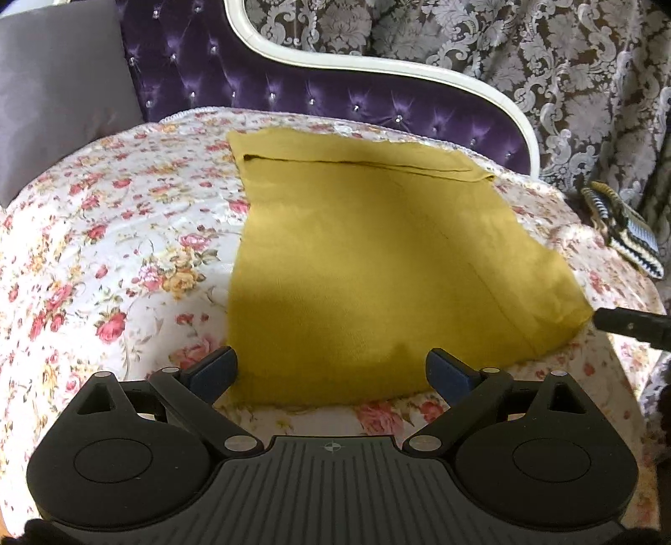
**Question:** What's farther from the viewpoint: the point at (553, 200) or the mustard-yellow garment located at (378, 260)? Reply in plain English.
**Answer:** It's the point at (553, 200).

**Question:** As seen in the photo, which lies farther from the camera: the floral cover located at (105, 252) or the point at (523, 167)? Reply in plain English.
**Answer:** The point at (523, 167), it's more distant.

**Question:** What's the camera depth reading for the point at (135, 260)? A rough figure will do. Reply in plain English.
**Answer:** Estimated at 20 centimeters.

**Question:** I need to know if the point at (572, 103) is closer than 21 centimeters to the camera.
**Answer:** nope

